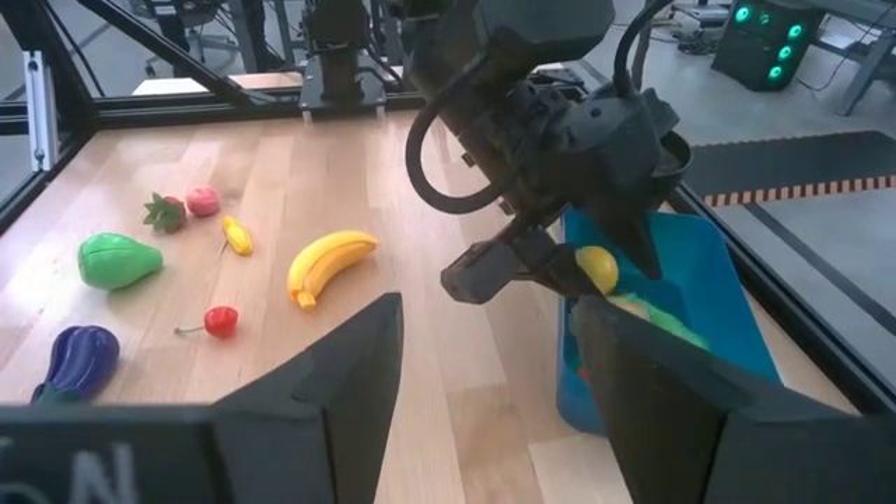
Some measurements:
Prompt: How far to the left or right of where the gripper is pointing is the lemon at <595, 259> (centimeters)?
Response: right: 11.5

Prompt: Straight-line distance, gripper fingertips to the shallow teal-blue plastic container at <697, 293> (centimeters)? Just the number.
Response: 34.4

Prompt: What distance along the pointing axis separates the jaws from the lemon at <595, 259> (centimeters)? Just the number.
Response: 25.8

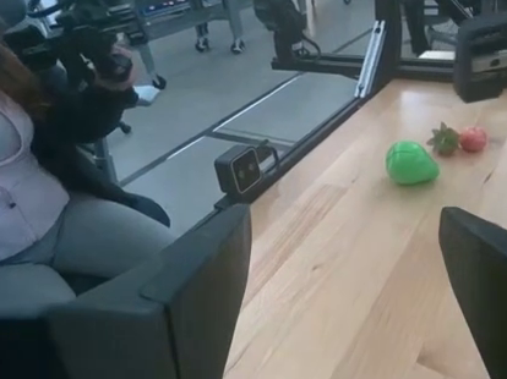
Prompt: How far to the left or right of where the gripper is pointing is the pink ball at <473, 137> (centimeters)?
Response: right: 19.6

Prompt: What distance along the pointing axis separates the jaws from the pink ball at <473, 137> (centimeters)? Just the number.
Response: 38.6

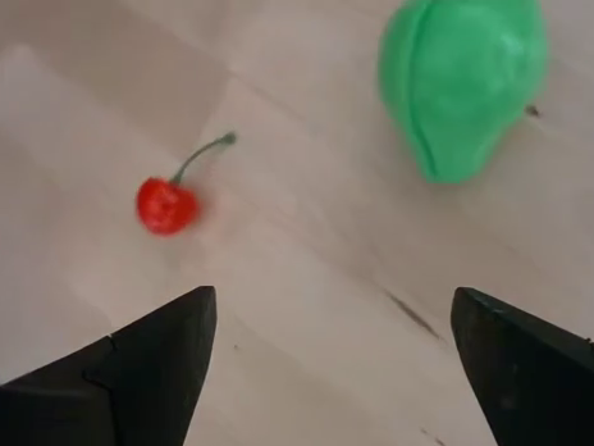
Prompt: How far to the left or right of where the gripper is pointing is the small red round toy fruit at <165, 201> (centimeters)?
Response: left: 6.7

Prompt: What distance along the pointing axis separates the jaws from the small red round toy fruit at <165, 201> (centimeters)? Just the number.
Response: 7.2

